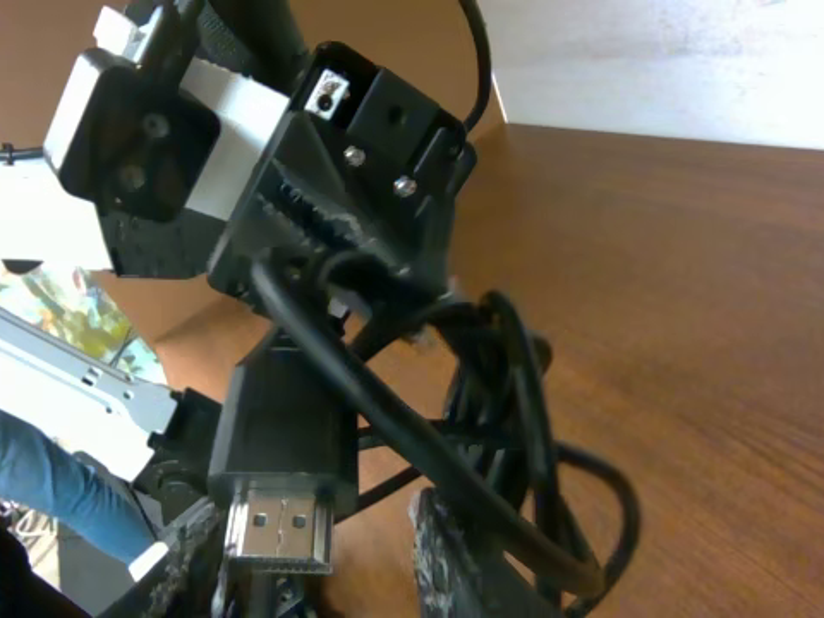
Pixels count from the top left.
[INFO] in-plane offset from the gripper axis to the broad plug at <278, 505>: Left 10 mm, up 4 mm.
